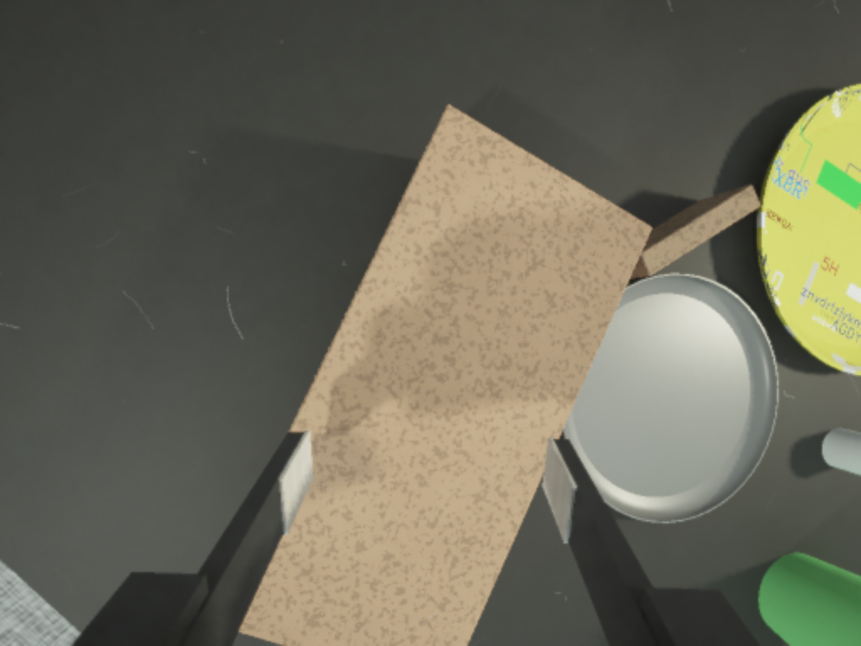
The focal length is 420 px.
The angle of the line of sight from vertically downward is 12°.
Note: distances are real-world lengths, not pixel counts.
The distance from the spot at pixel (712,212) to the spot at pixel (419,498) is 9.4 in.
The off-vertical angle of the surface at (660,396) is 90°.
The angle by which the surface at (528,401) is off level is 0°.
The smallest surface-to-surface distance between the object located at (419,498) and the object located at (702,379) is 0.8 in.
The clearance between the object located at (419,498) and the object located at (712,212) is 0.8 in.
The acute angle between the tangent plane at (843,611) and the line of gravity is 7°.
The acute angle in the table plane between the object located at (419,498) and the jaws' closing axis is 66°.
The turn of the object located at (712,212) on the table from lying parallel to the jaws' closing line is 32°.
